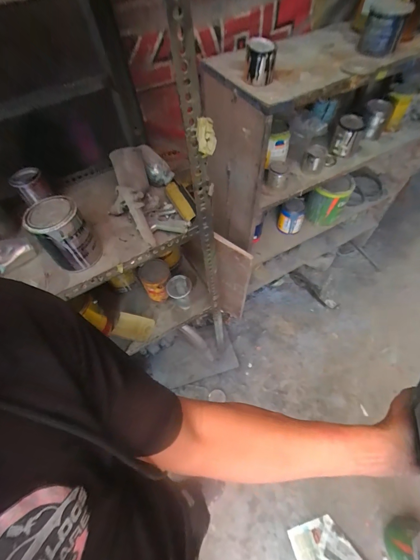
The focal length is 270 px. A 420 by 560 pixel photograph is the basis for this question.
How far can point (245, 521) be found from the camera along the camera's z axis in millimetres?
1022

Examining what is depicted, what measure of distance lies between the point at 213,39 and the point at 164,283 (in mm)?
754

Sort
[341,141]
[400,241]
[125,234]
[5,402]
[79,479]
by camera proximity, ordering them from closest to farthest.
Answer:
[5,402], [79,479], [125,234], [341,141], [400,241]

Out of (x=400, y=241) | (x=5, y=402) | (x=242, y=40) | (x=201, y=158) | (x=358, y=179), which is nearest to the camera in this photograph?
(x=5, y=402)

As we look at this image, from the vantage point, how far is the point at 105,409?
0.791 ft

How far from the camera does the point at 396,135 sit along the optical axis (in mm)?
1034

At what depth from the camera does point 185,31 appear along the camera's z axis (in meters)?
0.377

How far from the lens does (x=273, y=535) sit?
99.6 centimetres

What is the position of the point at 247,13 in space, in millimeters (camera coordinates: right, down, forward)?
(109, -783, 803)

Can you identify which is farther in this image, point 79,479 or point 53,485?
point 79,479

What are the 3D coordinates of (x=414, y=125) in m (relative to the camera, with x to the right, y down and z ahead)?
(0.753, -0.568, 1.008)

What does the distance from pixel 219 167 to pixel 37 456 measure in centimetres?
91.7

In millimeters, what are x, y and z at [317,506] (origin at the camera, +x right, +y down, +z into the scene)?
(412, 867, 1047)

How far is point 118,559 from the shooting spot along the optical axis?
237 millimetres

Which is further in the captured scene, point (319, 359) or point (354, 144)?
point (319, 359)

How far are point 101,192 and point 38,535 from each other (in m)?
0.766

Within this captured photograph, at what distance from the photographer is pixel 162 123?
89.5 centimetres

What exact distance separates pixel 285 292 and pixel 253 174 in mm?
909

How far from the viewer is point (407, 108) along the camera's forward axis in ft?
3.410

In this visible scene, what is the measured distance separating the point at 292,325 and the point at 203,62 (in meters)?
1.185

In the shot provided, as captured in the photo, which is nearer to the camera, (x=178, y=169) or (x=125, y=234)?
(x=125, y=234)

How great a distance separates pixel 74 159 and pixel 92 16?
0.343 meters

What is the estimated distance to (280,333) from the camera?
1438mm
